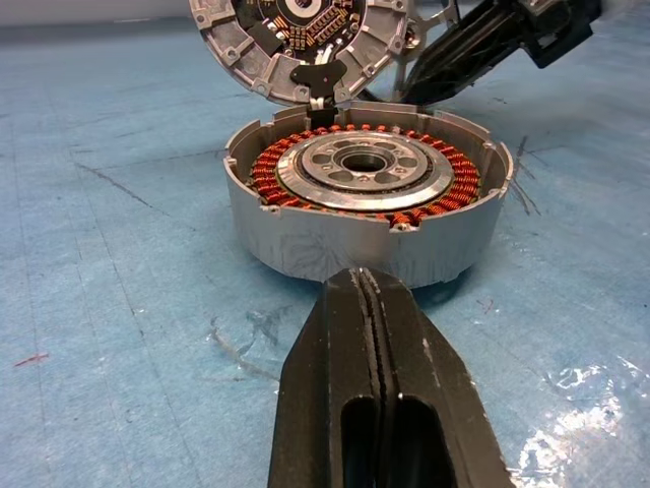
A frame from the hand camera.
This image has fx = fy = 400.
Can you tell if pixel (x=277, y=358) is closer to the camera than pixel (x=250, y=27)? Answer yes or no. yes
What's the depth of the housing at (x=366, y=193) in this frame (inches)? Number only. 5.1
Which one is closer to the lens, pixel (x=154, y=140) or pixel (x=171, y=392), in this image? pixel (x=171, y=392)
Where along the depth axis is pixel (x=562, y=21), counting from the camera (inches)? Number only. 7.4
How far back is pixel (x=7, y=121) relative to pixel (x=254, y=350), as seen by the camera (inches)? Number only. 5.2
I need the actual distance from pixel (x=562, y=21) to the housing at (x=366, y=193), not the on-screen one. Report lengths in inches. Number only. 5.7
